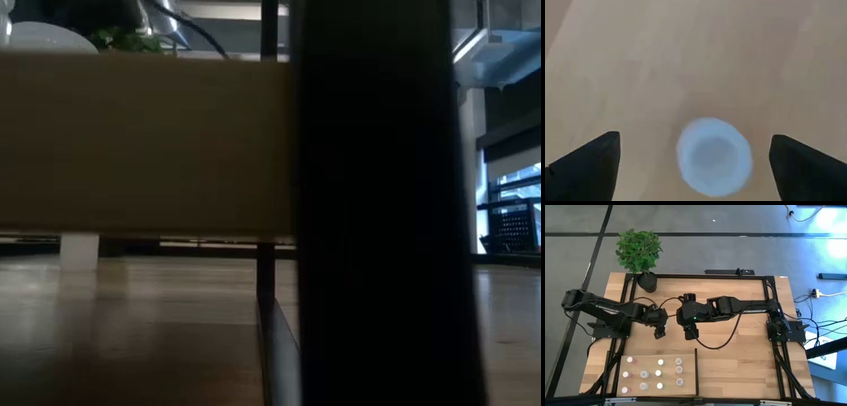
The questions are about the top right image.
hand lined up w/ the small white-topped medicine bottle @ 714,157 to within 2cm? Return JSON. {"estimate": false}
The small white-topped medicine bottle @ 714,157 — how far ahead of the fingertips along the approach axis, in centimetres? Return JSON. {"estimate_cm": 6.1}
